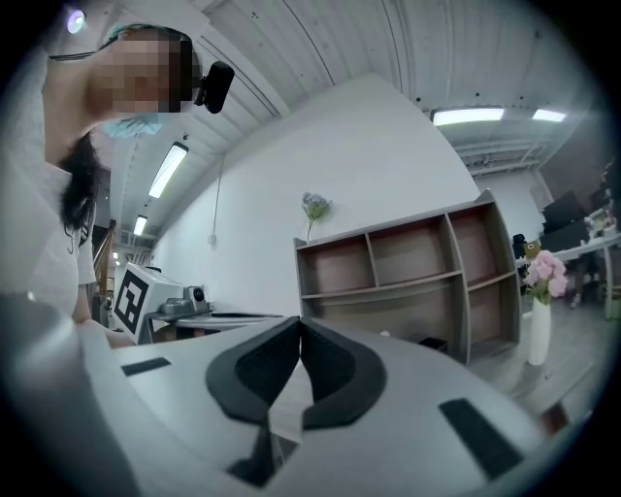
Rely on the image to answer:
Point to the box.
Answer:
(433, 342)

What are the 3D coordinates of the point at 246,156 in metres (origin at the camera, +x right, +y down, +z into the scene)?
(-0.583, -0.913, 1.281)

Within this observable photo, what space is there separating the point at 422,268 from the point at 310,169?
0.82m

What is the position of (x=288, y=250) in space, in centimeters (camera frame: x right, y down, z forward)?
(-9.5, 2.0, 84.4)

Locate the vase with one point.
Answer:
(537,333)

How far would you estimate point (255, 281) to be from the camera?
92.8 cm

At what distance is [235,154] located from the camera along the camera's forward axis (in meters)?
1.42

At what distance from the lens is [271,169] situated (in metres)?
1.05

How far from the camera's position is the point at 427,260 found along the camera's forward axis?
1.642 ft

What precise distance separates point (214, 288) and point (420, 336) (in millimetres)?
1449

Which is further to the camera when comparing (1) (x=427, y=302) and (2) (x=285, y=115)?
(2) (x=285, y=115)

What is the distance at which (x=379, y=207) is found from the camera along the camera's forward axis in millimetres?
646

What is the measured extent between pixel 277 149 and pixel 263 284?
3.529ft

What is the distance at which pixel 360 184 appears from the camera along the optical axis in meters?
0.71

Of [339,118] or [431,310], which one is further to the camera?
[339,118]

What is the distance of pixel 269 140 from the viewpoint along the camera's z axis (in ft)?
3.82

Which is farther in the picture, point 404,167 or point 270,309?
point 270,309

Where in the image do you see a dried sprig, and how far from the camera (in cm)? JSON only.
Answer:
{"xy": [312, 205], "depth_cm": 71.3}

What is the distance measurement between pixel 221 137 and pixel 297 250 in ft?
5.89

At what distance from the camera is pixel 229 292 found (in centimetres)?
104.3
